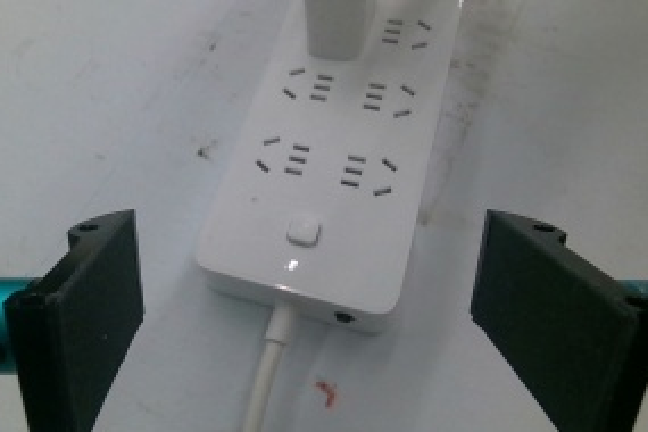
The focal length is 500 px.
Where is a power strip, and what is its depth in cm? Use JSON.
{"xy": [308, 230], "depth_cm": 20.4}
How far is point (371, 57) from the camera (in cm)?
24.0
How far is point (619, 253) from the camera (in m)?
0.216
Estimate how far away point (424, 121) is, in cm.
22.2
